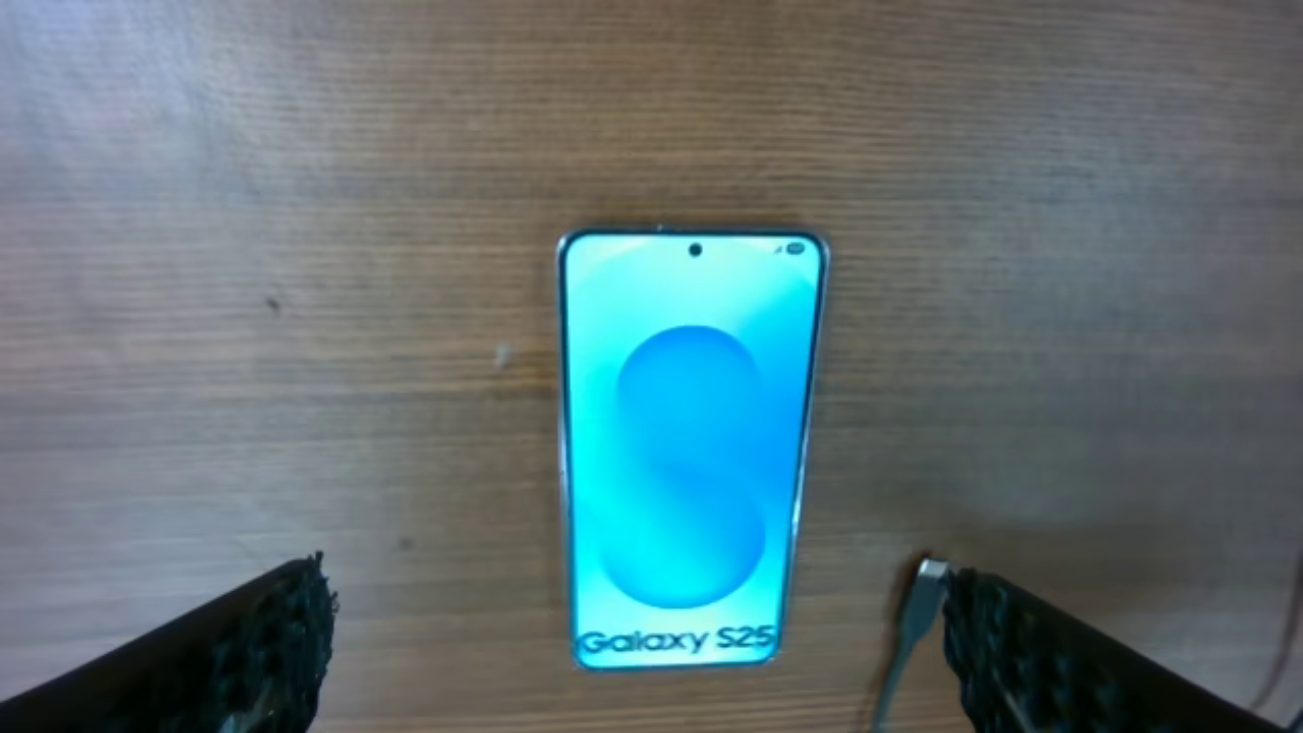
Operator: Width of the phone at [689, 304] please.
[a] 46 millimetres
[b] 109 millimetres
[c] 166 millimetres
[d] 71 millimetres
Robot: [d] 71 millimetres
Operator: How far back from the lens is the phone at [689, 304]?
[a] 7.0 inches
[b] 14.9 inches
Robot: [a] 7.0 inches
